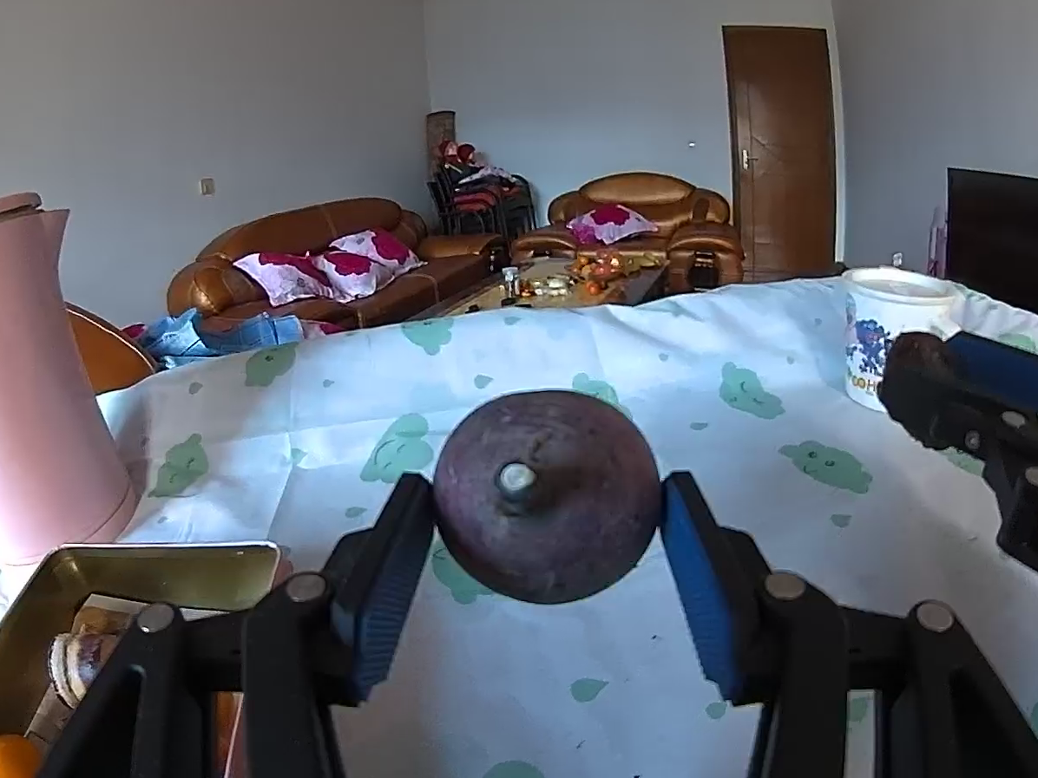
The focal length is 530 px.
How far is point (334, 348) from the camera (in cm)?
40.0
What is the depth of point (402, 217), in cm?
362.7
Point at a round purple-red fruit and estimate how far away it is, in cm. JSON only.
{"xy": [546, 494], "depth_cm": 9.7}
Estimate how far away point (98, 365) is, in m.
0.896
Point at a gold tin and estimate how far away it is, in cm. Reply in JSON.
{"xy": [126, 558], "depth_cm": 18.4}
